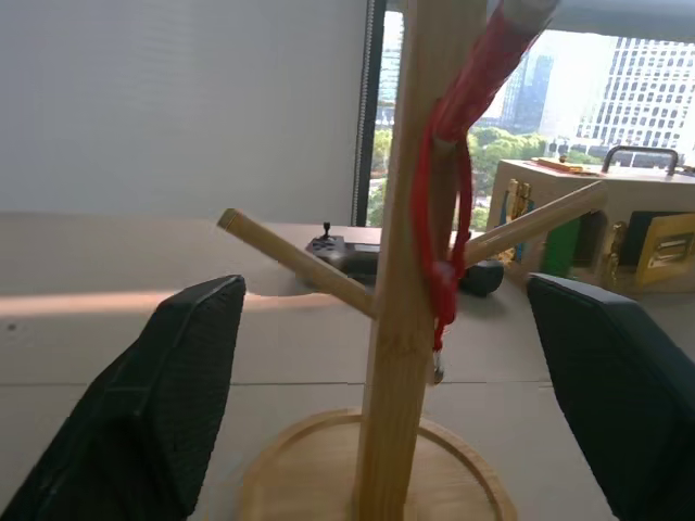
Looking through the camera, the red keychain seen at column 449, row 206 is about 14.2 cm away.
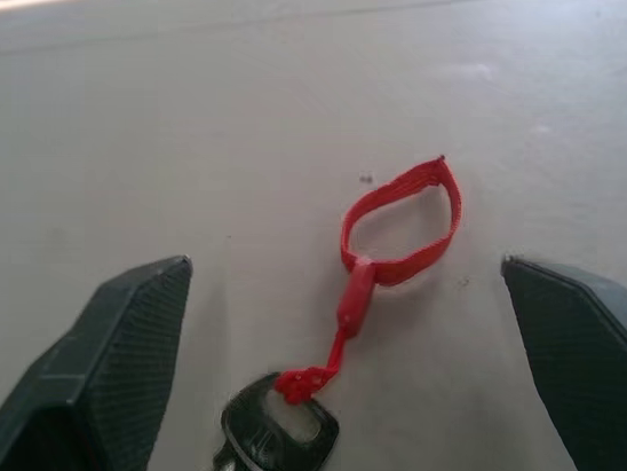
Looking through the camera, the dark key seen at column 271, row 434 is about 9.6 cm away.
